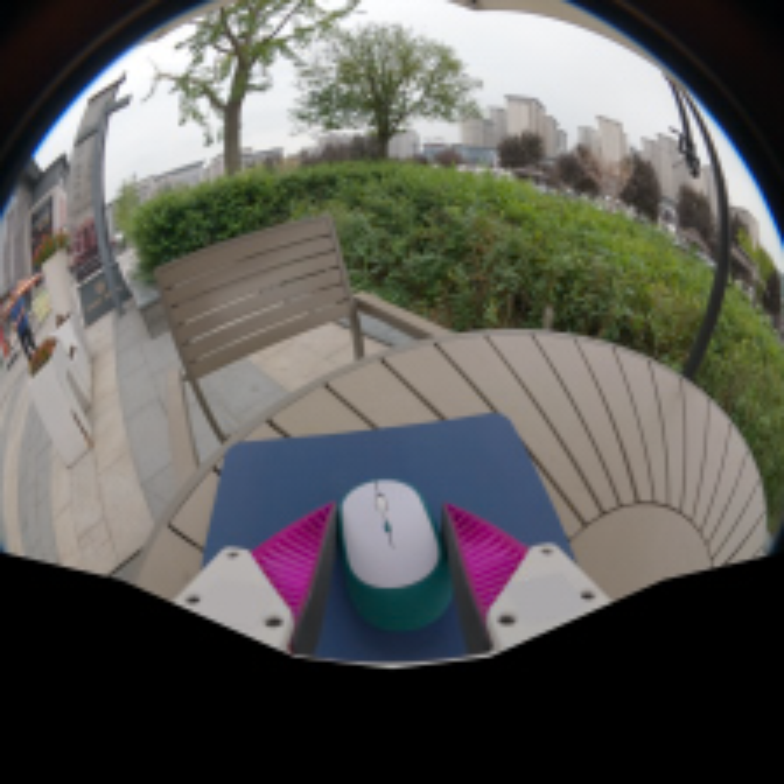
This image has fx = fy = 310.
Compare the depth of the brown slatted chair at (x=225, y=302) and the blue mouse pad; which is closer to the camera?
blue mouse pad
